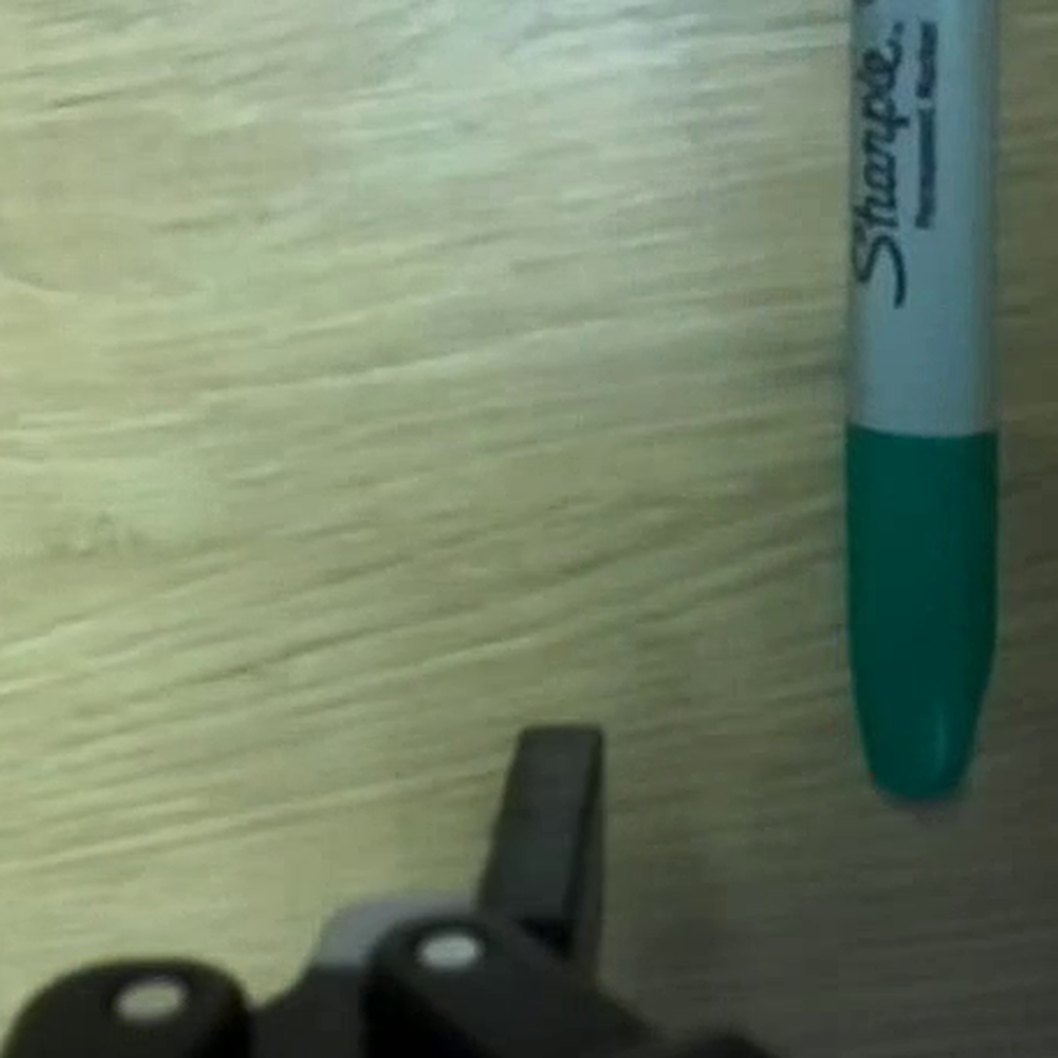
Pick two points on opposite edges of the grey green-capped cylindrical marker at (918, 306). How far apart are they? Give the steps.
Real span ≈ 1.8 cm
Edges: (849, 306), (994, 307)
Span in the image = √((994 - 849)² + (307 - 306)²) = 145 px
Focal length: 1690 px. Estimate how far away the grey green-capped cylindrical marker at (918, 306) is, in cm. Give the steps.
Depth = focal length × real span / span in the image = 1690 × 1.8 / 145 = 21.0 cm
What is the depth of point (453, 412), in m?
0.232
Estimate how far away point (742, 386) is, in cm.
23.1
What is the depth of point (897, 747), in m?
0.238
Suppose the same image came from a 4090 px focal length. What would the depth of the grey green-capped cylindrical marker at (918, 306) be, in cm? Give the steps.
Depth = focal length × real span / span in the image = 4090 × 1.8 / 145 = 50.8 cm
